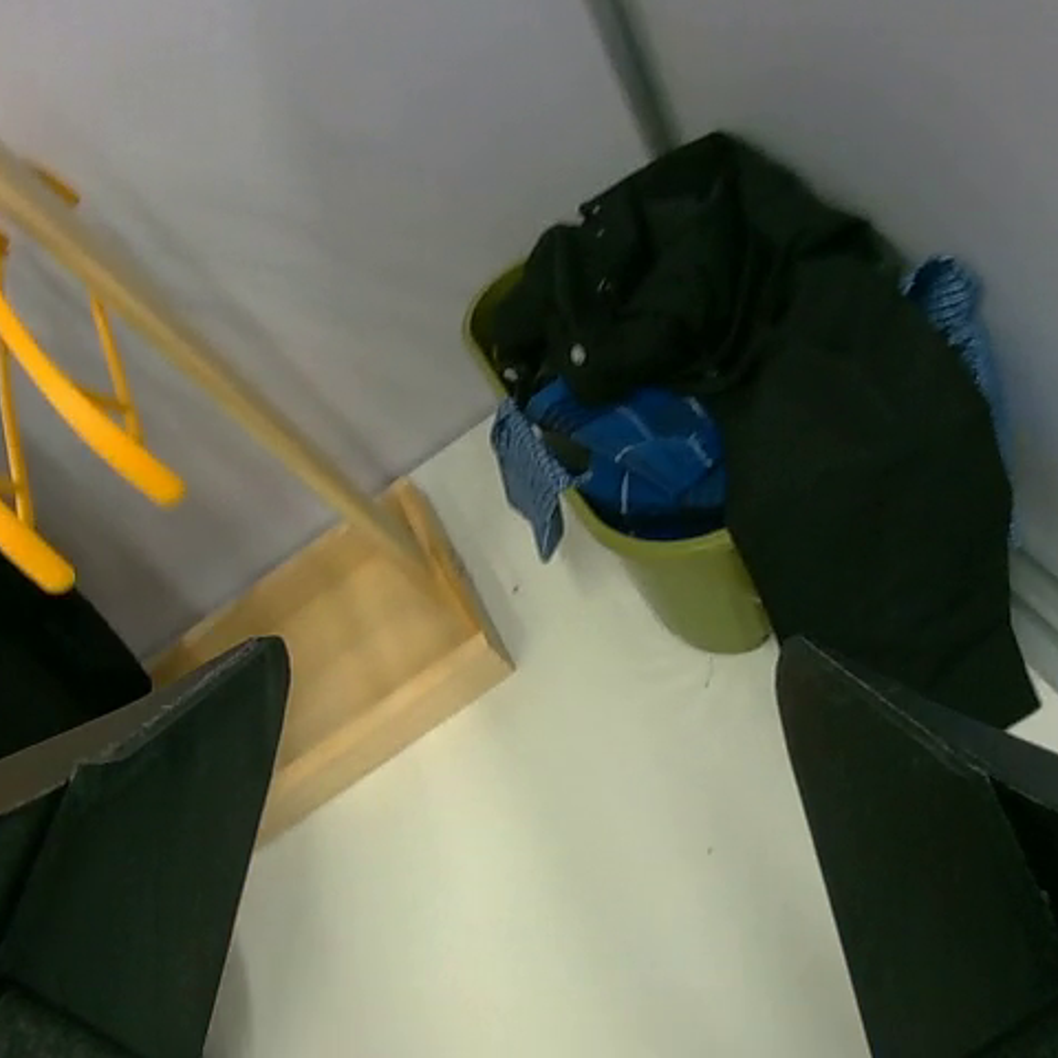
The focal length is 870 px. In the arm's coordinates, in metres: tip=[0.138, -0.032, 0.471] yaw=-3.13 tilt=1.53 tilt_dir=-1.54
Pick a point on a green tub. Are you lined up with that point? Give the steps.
Green tub: pixel (695, 583)
Spot straight below the gripper: (891, 1028)
Gap right in the picture: about -0.048 m
Gap up in the picture: about 0.240 m
Picture right, in the arm's axes = (cos(yaw), sin(yaw)) = (cos(-3.13), sin(-3.13)) = (-1.000, -0.012)
Picture up, in the arm's axes = (-sin(yaw), cos(yaw)) = (0.012, -1.000)
Move = gap right * picture right + gap up * picture up = -0.048 * (-1.000, -0.012) + 0.240 * (0.012, -1.000) = (0.051, -0.239) m
Target = tip + move = (0.138, -0.032) + (0.051, -0.239) = (0.189, -0.271) m
Distance to move = sqrt(0.051^2 + (-0.239)^2) = 0.244 m
Lined up (within 0.02 m)? 0.244 >= 0.02, so no
